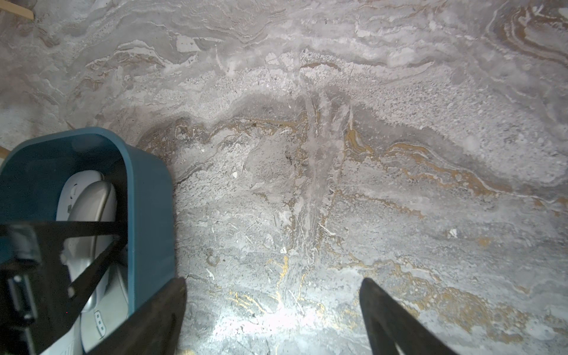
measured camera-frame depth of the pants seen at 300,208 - Not in the image
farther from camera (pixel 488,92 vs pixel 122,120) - Pixel 122,120
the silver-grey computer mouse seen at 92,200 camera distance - 192 millimetres
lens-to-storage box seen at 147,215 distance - 171 millimetres
